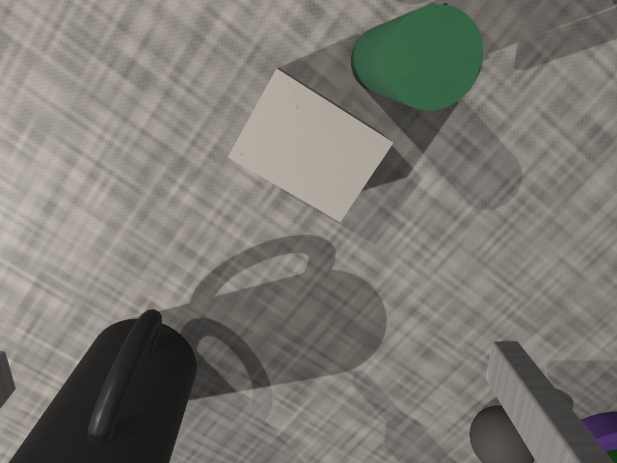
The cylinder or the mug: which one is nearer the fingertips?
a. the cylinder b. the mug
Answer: a
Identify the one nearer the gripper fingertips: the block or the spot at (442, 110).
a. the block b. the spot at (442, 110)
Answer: a
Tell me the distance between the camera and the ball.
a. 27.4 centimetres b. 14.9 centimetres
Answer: a
